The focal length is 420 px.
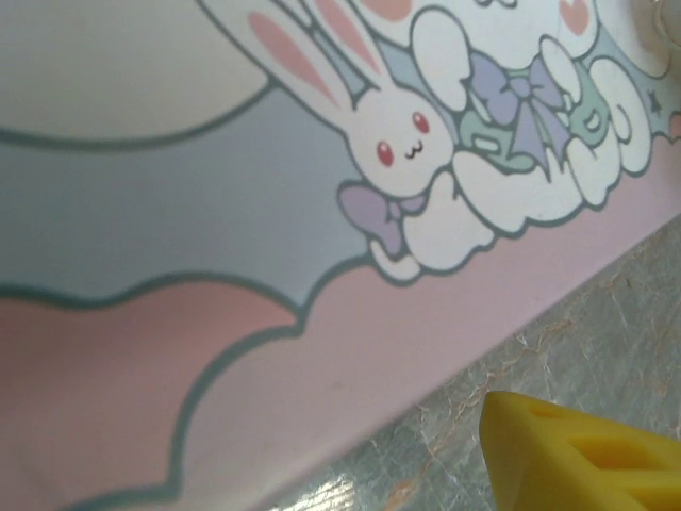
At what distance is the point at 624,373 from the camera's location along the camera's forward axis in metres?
0.210

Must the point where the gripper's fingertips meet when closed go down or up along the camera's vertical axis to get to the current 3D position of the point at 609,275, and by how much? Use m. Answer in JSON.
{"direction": "up", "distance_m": 0.025}

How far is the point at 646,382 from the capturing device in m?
0.221

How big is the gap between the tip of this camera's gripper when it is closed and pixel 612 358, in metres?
0.177

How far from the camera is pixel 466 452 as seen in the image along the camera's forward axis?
14.2 cm

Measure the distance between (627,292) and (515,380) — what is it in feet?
0.366

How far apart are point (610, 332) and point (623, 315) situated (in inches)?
0.73

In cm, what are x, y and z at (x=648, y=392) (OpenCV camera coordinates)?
(16.7, 7.2, 22.1)

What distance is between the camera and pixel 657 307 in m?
0.243

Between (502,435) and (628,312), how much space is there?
0.605ft

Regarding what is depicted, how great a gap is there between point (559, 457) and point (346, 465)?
0.067 metres

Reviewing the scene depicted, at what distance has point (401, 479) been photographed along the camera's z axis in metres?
0.126

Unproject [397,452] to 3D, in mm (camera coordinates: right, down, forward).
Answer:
(19, 60, 127)

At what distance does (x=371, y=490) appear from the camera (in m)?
0.120

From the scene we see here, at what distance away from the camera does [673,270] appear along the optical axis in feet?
0.862

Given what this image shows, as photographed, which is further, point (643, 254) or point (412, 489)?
point (643, 254)

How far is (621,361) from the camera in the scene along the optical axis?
0.210 metres

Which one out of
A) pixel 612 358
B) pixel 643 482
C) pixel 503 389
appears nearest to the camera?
pixel 643 482

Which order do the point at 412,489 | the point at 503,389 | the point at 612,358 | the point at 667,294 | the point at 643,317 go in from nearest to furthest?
the point at 412,489 < the point at 503,389 < the point at 612,358 < the point at 643,317 < the point at 667,294

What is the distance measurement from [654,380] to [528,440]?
0.212 meters

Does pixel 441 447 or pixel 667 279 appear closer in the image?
pixel 441 447

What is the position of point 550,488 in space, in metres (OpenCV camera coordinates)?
(0.035, 0.037, 0.066)

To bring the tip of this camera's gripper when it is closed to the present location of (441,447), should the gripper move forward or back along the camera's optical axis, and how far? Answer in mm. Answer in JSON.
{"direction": "forward", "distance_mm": 43}

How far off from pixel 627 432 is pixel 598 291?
15.9 cm

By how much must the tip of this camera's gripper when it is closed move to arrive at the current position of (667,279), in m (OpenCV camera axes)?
(0.205, -0.021, 0.163)

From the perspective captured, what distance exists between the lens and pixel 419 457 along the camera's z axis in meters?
0.131
